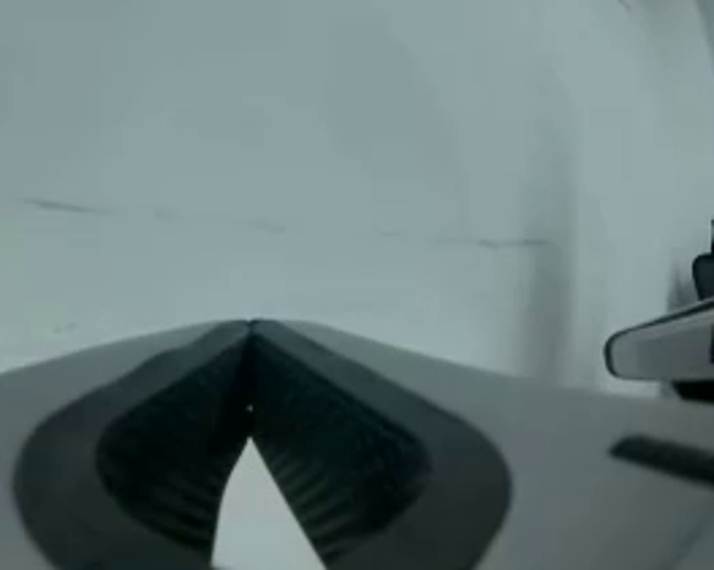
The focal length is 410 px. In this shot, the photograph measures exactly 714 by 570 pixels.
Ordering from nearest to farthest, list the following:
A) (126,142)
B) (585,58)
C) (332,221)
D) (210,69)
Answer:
1. (126,142)
2. (210,69)
3. (332,221)
4. (585,58)

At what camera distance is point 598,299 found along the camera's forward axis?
110.2 cm

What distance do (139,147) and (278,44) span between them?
0.718 feet

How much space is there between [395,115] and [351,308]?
27.6cm

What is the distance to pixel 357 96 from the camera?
1.703 ft

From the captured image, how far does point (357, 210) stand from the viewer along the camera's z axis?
0.54 metres

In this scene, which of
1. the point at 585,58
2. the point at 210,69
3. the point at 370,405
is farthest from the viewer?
the point at 585,58

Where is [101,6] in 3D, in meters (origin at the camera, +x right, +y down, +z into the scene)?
(-0.251, -0.268, 0.288)

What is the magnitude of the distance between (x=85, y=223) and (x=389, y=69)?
1.522 feet

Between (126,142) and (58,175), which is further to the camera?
(126,142)

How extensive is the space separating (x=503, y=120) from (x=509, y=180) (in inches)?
4.44

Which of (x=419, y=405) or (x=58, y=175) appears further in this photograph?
(x=58, y=175)

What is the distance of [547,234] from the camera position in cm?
88.1

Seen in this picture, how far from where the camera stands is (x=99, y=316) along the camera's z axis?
1.176ft

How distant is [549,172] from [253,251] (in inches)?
27.85

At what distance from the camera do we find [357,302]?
56.4cm

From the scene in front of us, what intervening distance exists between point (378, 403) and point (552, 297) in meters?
0.94

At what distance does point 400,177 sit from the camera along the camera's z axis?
58.7cm

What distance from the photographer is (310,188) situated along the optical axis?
491 millimetres

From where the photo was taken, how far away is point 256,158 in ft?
1.44

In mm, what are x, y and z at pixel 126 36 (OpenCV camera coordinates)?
(-229, -241, 314)

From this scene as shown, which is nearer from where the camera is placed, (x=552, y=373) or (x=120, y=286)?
(x=120, y=286)

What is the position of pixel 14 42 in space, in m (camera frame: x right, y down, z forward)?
(-0.315, -0.205, 0.244)
